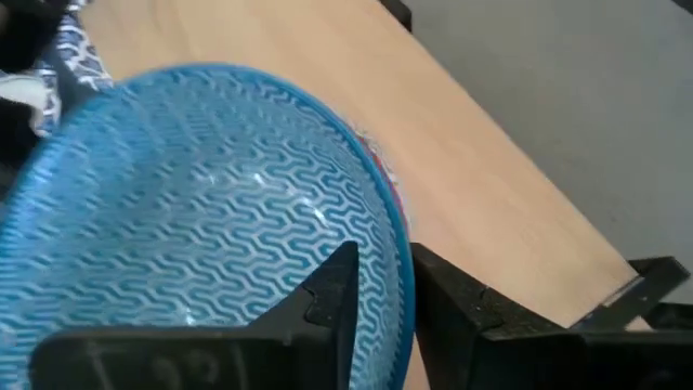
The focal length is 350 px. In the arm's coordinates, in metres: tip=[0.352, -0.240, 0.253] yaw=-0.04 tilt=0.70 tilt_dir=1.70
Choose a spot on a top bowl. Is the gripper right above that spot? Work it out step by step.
Top bowl: pixel (206, 217)
Where the gripper would land: (390, 283)
Gap right in the image ≈ -0.075 m
Gap up in the image ≈ 0.021 m
Image right, in the arm's axes = (cos(yaw), sin(yaw)) = (cos(-0.04), sin(-0.04)) = (0.999, -0.040)
Image up, in the arm's axes = (-sin(yaw), cos(yaw)) = (0.040, 0.999)
Move = gap right × image right + gap up × image up = -0.075 × (0.999, -0.040) + 0.021 × (0.040, 0.999) = (-0.074, 0.024) m
Goal = tip + move = (0.352, -0.240) + (-0.074, 0.024) = (0.278, -0.216) m
Length of the move = √((-0.074)² + 0.024²) = 0.078 m
Lined up (within 0.02 m)? 0.078 ≥ 0.02, so no
